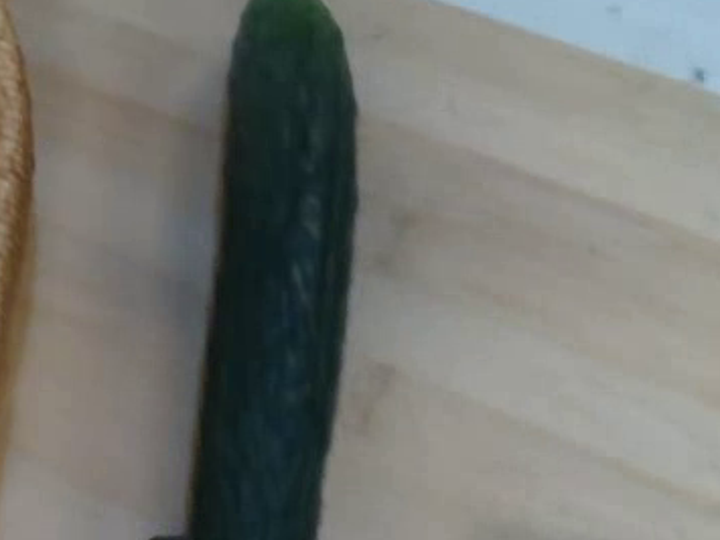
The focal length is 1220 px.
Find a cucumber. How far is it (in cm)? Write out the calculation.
Position in the image: (276, 333)
Endpoints: (210, 332), (341, 344)
Apparent span = √((341 − 210)² + (344 − 332)²) = 132 px
Physical span ≈ 3.5 cm
Distance from the camera = focal length × physical span / apparent span = 1220 × 3.5 / 132 = 32.3 cm
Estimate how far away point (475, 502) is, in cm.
34.5
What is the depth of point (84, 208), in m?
0.391
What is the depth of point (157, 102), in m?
0.403
